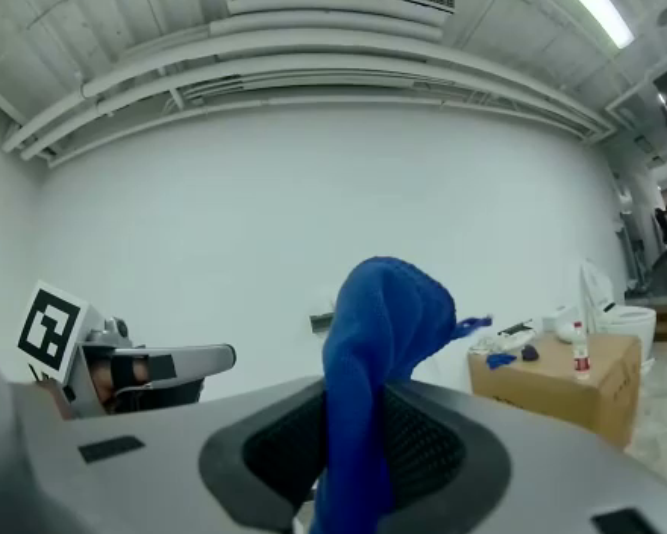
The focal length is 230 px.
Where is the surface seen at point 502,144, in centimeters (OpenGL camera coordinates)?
(142.6, 106.0, -151.4)

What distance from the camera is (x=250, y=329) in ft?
3.717

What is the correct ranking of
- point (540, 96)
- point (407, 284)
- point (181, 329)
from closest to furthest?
point (407, 284)
point (181, 329)
point (540, 96)

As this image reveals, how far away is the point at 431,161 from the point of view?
1385 mm

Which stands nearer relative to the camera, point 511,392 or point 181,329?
point 511,392

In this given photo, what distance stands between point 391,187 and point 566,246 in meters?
1.763

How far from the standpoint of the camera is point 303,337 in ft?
3.782

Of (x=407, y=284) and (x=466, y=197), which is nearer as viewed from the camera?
(x=407, y=284)

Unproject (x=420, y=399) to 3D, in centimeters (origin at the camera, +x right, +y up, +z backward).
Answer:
(3.3, -5.1, -7.7)

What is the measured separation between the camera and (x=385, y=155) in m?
1.345

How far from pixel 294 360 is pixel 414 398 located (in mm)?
1163

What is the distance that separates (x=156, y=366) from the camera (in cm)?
14.5

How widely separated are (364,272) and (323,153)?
1368 mm

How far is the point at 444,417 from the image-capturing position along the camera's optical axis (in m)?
0.062

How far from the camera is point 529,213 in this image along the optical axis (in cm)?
144.8

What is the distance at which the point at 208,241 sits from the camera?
1.163 meters

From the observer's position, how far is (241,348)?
3.666 ft

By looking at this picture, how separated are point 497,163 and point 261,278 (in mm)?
1932

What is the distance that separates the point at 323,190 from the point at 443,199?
776 millimetres

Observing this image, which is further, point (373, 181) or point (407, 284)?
point (373, 181)

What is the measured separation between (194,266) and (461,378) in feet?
5.506

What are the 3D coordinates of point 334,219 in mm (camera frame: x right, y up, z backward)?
(2, 264, -1248)

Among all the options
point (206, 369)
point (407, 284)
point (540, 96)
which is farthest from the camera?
point (540, 96)
